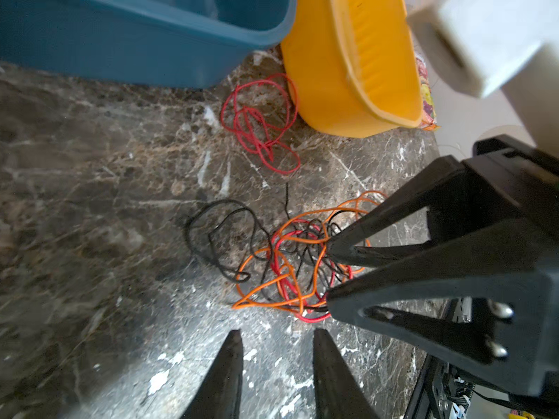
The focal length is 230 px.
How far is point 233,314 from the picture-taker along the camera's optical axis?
0.15m

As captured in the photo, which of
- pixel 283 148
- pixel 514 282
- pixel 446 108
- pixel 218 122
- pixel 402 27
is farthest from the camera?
pixel 446 108

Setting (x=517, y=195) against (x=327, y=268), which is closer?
(x=517, y=195)

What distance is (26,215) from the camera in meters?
0.10

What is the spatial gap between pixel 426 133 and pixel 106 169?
53.4 cm

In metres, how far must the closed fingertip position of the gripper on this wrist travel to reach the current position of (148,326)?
0.07

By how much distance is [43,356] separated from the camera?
9.5 cm

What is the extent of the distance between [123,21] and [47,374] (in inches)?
5.18

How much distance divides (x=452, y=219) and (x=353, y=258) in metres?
0.06

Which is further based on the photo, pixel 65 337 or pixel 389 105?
pixel 389 105

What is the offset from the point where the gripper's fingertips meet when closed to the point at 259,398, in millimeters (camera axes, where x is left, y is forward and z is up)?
(12, 62, -67)

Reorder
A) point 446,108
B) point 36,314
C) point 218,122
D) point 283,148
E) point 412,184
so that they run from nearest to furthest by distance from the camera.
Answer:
point 36,314 → point 412,184 → point 218,122 → point 283,148 → point 446,108

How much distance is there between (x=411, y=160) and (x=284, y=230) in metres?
0.32

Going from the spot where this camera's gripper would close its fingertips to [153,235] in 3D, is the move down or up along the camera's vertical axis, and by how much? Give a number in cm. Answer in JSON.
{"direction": "up", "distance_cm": 3.7}

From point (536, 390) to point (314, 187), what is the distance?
17.0 cm

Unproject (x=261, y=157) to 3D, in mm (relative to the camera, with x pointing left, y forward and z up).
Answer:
(14, 184, 38)

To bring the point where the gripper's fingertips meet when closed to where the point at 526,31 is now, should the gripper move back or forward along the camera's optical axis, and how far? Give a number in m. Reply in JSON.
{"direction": "back", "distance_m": 0.035}

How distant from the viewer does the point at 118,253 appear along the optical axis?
117 millimetres

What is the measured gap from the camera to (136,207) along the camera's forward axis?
0.409 feet

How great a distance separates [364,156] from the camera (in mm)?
296

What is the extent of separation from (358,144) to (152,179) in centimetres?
23.8

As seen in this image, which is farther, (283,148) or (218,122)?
(283,148)

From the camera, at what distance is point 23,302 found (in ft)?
0.31

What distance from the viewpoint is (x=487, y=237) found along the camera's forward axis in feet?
0.27

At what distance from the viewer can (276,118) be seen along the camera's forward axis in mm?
203

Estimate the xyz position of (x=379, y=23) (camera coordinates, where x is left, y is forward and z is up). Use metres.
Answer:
(-0.119, 0.281, 0.208)

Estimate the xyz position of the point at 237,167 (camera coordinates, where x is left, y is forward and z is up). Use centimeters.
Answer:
(3.0, 17.0, 2.8)
